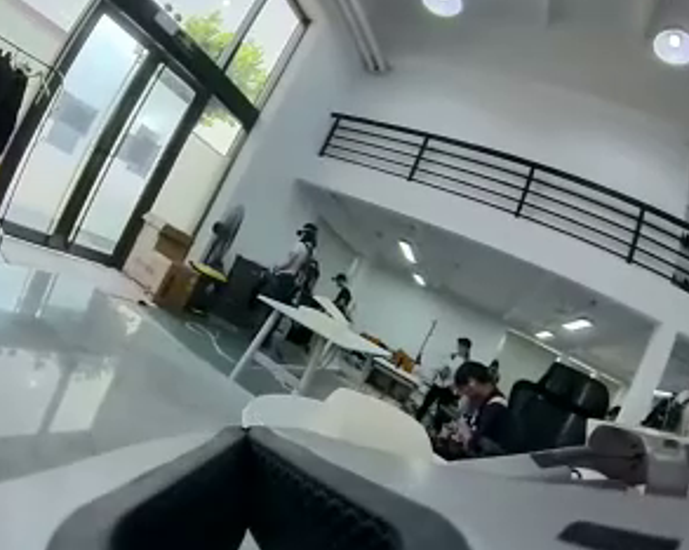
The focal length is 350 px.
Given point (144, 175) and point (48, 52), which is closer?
point (48, 52)

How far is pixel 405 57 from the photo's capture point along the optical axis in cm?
555.1

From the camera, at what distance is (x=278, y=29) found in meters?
4.366

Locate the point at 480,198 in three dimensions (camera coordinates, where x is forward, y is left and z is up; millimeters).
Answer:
(4789, -1840, 992)

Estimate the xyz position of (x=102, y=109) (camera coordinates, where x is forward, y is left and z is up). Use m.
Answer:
(2.755, 2.310, 1.677)

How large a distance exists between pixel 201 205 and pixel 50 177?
80.16 inches

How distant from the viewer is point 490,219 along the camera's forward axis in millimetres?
4693

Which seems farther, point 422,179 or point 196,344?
point 422,179

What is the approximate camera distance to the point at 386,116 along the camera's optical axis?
17.652 feet

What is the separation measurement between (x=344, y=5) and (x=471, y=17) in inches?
82.92

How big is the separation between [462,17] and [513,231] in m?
3.509

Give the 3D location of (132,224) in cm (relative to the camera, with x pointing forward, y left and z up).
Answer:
(356.5, 239.7, 58.4)

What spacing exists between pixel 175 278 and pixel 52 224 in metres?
1.408

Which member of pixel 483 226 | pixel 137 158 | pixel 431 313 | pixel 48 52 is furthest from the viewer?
pixel 431 313

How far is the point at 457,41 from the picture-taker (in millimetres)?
5365

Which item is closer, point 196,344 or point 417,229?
point 196,344

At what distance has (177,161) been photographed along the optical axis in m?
3.798

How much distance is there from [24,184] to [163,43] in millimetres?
2064

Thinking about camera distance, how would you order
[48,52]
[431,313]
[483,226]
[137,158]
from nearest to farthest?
[48,52], [137,158], [483,226], [431,313]

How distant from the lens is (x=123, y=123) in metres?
3.017

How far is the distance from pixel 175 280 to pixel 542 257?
14.343 ft

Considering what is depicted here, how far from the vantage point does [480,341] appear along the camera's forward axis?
742.4 centimetres

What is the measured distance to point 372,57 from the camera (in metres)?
5.384
